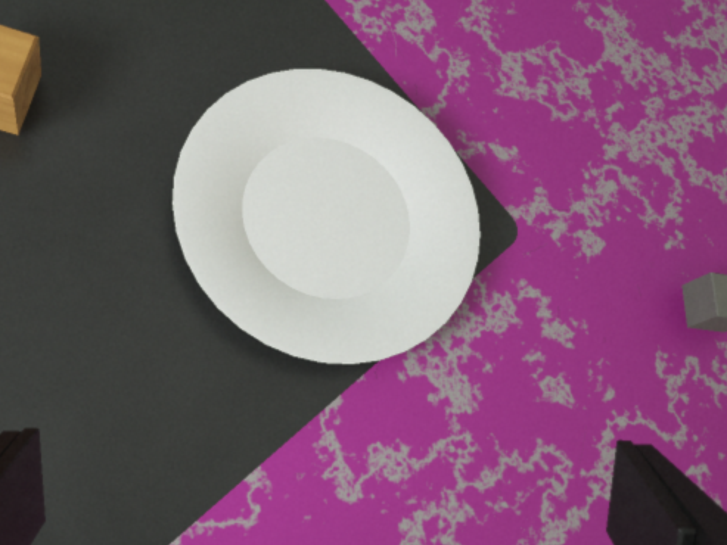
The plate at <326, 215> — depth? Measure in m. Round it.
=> 0.40m
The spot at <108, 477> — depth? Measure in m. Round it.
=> 0.34m
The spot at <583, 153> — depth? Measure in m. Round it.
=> 0.47m
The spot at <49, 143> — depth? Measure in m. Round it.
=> 0.37m
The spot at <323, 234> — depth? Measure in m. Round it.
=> 0.40m
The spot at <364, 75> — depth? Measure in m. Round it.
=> 0.44m
